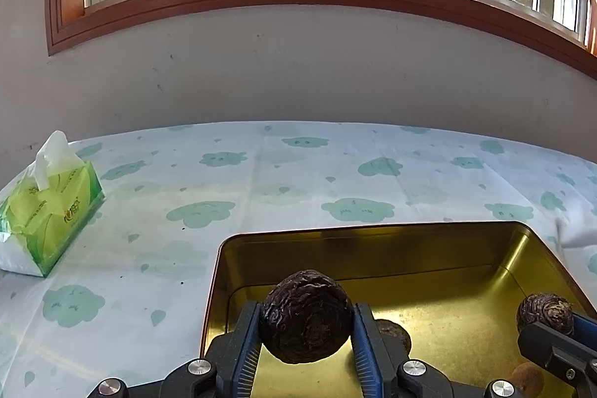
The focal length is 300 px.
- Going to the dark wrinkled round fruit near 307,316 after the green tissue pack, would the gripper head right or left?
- right
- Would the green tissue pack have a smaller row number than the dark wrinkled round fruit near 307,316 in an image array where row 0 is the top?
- yes
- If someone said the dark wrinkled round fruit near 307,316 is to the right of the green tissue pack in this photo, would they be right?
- yes
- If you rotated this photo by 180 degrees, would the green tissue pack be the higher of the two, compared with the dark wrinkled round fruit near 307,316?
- no
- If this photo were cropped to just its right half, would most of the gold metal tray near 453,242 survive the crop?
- yes
